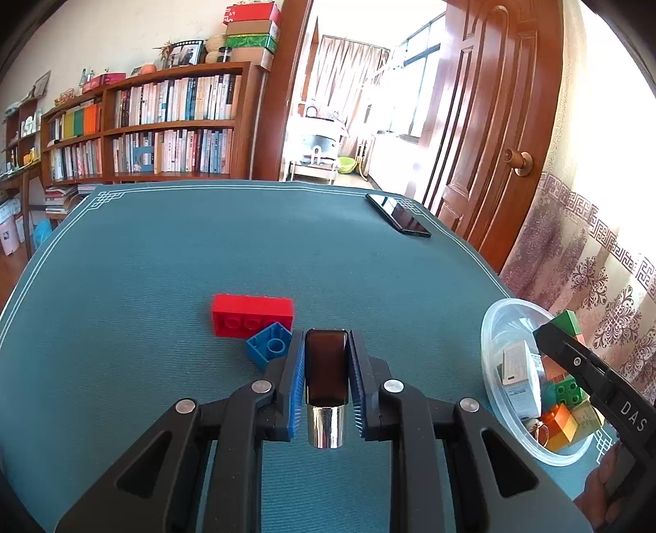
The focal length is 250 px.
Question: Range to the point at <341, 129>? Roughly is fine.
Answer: 393 centimeters.

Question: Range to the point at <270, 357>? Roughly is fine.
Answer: 17 centimeters.

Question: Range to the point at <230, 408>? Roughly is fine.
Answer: 6 centimeters.

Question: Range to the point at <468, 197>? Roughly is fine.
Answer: 75 centimeters.

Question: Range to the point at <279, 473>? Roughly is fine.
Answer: 12 centimeters.

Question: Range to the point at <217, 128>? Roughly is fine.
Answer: 87 centimeters.

